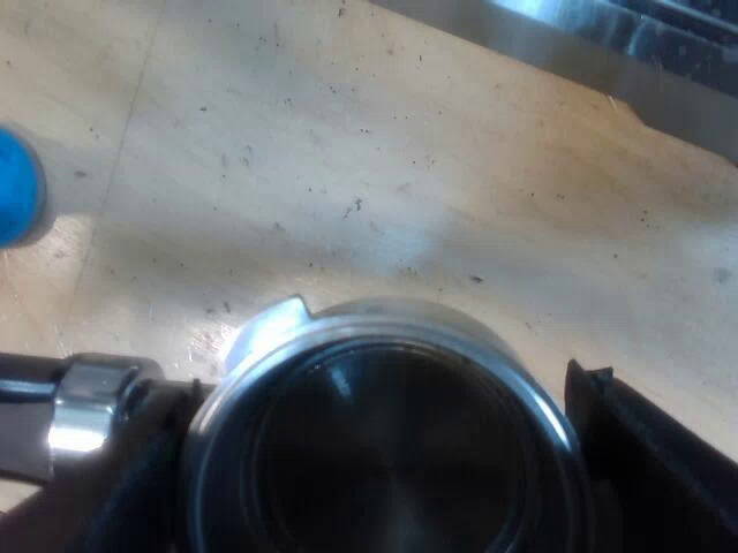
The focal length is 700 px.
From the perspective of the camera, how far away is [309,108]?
261 millimetres

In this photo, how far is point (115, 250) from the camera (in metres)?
0.278

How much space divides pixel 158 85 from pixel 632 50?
0.170 m

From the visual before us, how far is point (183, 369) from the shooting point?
10.98 inches

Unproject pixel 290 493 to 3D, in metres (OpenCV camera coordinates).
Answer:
(-0.015, 0.036, 0.122)

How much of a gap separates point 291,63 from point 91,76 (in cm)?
7.9

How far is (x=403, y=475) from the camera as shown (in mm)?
121

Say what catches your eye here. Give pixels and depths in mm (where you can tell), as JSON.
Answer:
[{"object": "blue tamper", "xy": [15, 184], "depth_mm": 265}, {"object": "chrome collar", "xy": [81, 403]}]

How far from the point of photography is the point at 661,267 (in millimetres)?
248

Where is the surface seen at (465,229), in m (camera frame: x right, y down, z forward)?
(0.031, -0.022, 0.257)

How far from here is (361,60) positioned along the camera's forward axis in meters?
0.256

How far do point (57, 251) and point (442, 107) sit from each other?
0.161m

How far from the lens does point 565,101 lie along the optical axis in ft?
0.809

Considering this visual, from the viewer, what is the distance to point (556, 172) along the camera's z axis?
0.820 feet

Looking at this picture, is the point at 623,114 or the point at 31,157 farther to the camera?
the point at 31,157

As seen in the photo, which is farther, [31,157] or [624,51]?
[31,157]

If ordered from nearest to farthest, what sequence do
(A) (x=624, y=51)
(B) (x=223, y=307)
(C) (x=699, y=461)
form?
(C) (x=699, y=461), (A) (x=624, y=51), (B) (x=223, y=307)

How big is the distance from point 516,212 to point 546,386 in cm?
6.5
